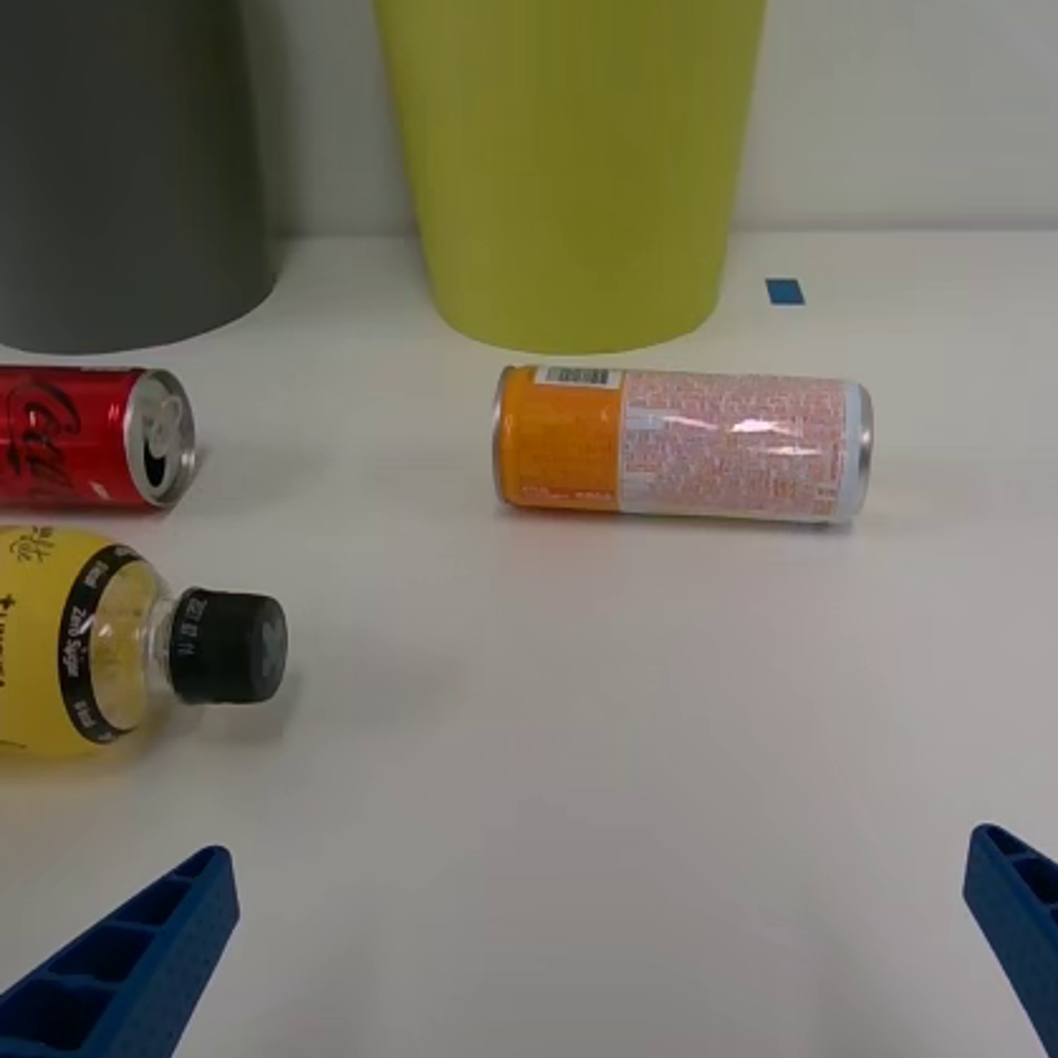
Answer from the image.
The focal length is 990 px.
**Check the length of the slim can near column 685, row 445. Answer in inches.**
5.2

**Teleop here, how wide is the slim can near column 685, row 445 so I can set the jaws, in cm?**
5.2

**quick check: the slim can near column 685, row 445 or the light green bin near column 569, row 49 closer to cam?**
slim can

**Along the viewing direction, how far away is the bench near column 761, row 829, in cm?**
26.4

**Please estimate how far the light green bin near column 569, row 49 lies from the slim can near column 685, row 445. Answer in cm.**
18.1

